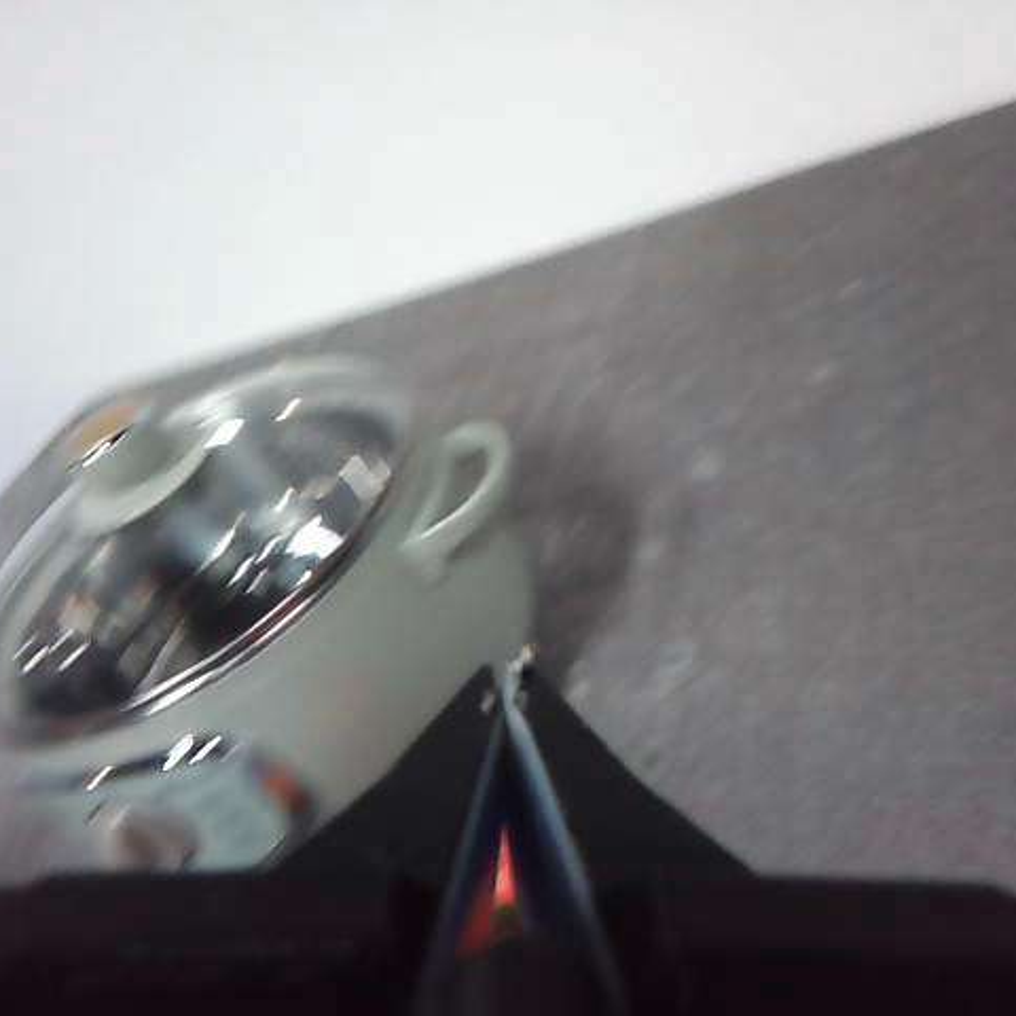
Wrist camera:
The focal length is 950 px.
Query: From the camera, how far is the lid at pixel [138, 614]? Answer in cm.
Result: 51.7
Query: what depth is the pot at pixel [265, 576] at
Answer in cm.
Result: 54.4
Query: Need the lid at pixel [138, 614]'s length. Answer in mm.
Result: 217
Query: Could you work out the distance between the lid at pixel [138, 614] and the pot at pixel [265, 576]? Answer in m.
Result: 0.070
